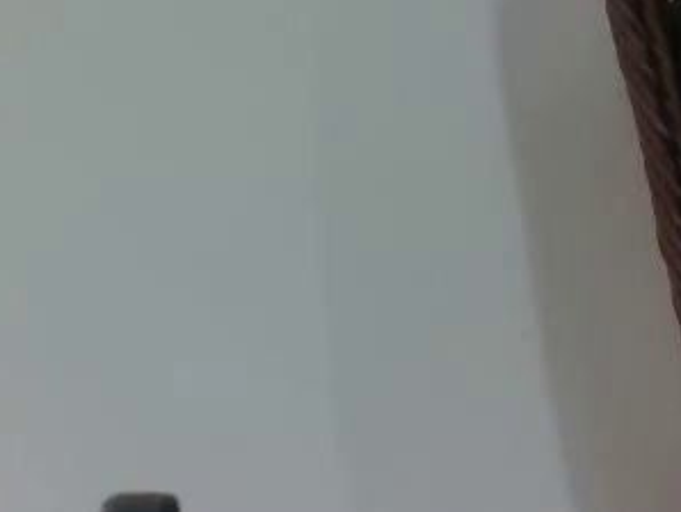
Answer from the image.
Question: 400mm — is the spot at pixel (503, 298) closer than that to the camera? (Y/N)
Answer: N

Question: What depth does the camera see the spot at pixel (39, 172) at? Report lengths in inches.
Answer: The spot at pixel (39, 172) sits about 20in away.

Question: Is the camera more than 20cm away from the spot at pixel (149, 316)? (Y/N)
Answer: Y

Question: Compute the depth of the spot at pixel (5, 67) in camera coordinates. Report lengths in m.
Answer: Roughly 0.54m.

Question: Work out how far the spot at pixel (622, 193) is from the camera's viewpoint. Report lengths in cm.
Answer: It's about 52cm away.

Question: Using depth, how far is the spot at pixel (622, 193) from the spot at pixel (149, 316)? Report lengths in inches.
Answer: approx 7in

